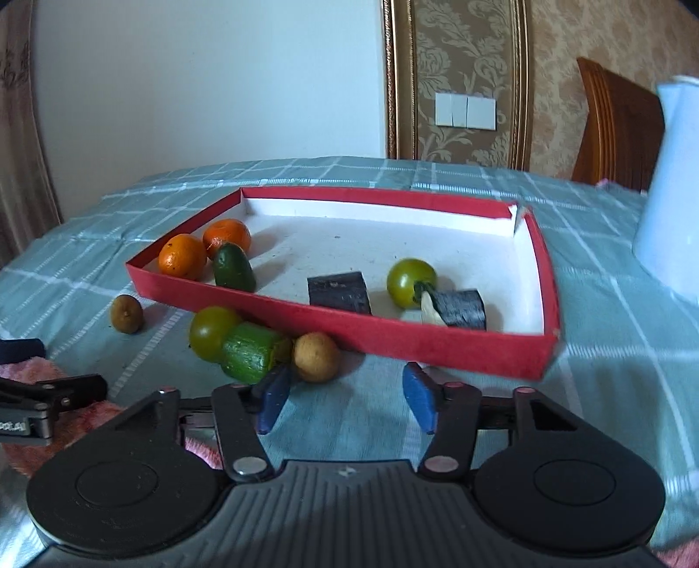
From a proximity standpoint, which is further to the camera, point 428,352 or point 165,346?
point 165,346

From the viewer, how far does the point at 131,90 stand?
28.08 inches

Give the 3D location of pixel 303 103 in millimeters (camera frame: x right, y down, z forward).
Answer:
(-117, -516, 789)

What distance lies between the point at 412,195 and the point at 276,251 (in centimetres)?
14.3

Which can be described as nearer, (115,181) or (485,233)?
(485,233)

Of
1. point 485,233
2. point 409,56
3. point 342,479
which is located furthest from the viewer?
point 409,56

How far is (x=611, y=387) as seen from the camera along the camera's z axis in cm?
14.3

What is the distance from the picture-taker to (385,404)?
0.158m

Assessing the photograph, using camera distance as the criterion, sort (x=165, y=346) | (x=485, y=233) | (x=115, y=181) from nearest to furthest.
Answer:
(x=165, y=346) → (x=485, y=233) → (x=115, y=181)

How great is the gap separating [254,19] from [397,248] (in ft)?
2.764

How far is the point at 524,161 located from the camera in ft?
2.599

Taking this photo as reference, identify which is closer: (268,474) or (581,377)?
(268,474)

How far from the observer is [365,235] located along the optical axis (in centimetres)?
30.7

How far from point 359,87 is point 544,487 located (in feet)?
3.047

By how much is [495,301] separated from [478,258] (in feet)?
0.197

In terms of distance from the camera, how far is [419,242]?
0.290 metres

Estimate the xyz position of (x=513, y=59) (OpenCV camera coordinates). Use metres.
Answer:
(0.454, -0.628, 0.632)

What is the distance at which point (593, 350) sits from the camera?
0.555 ft

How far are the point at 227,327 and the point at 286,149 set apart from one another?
2.686 ft

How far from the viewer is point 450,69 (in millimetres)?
662

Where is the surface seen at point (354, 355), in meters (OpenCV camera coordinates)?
(0.005, 0.037, 0.188)

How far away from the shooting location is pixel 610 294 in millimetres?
216

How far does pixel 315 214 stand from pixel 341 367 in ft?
0.703
